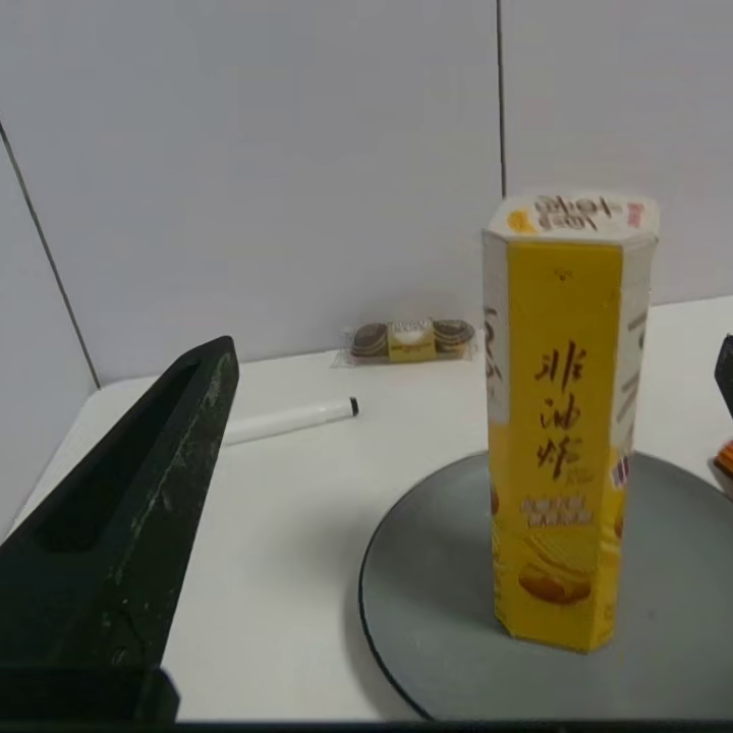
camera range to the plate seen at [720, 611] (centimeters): 32.9
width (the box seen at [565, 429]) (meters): 0.057
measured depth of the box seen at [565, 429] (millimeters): 252
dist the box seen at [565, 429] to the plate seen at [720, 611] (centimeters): 15.9
